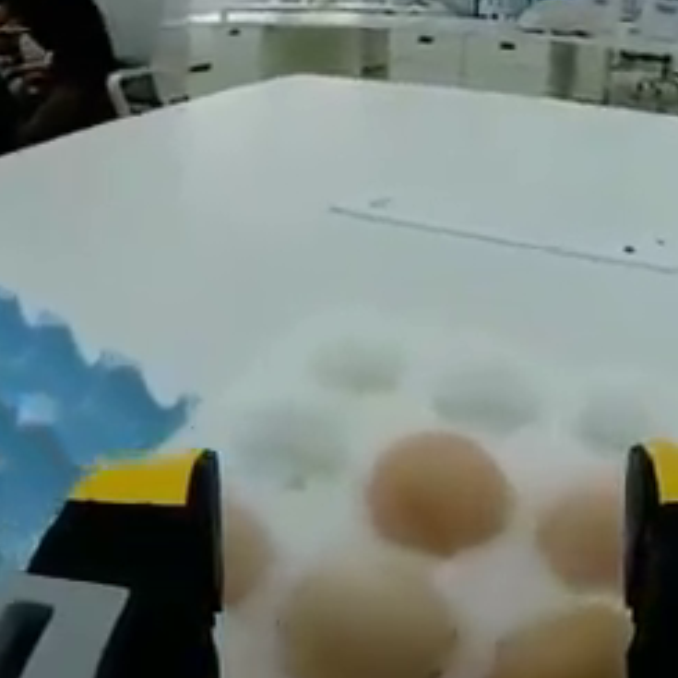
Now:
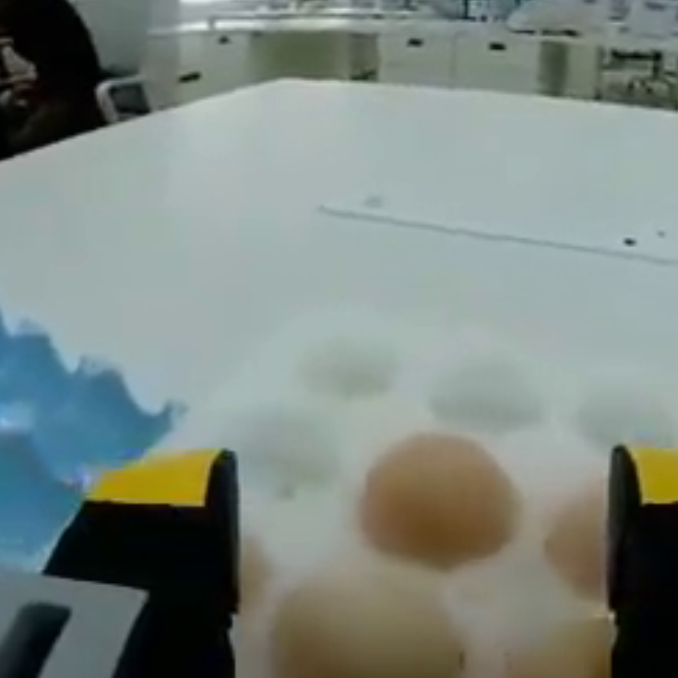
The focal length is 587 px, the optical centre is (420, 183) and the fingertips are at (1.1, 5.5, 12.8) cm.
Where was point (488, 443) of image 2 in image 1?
[486, 442]
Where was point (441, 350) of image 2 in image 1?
[444, 351]
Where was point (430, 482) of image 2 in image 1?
[431, 477]
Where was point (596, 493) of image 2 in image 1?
[596, 491]
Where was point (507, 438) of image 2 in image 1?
[506, 437]
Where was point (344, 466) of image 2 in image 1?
[352, 459]
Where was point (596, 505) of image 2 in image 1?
[599, 502]
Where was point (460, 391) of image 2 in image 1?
[462, 391]
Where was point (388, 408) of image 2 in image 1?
[395, 405]
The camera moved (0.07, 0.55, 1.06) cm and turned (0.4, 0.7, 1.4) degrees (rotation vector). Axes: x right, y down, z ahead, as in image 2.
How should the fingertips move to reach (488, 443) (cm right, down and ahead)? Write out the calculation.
Same point in image 1: (486, 442)
Lens distortion: too large to triangulate
Estimated depth ≈ 17.4 cm
Right of the camera ≈ 2.2 cm
Down from the camera ≈ 8.3 cm
From the fingertips = (right, down, depth) − fingertips = (2.2, 8.3, 17.4) − (1.1, 5.5, 12.8) = (1.1, 2.8, 4.6) cm
Between the fingers? no
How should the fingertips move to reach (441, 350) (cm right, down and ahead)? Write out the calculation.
Same point in image 1: (444, 351)
Lens distortion: small
Corrected for the turn = (444, 351) rotated by (-0.4, -0.7, -1.4) degrees = (441, 355)
Disparity in y = 355 − 350 = 5 px, too small to triangulate
Estimated depth ≈ 22.9 cm
Right of the camera ≈ 0.8 cm
Down from the camera ≈ 6.7 cm
From the fingertips = (right, down, depth) − fingertips = (0.8, 6.7, 22.9) − (1.1, 5.5, 12.8) = (-0.3, 1.2, 10.1) cm
Between the fingers? no
